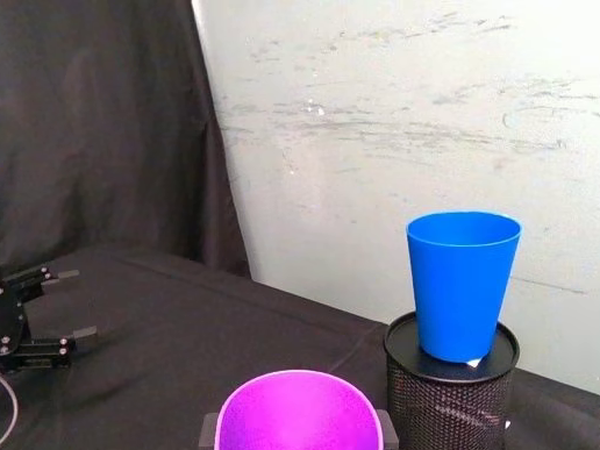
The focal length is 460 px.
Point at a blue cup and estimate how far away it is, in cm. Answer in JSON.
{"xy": [462, 250], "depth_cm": 24.6}
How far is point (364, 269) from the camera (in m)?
0.86
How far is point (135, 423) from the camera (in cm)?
41.3
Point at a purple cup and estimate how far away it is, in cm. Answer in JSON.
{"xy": [299, 435], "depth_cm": 16.6}
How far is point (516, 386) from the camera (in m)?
0.39
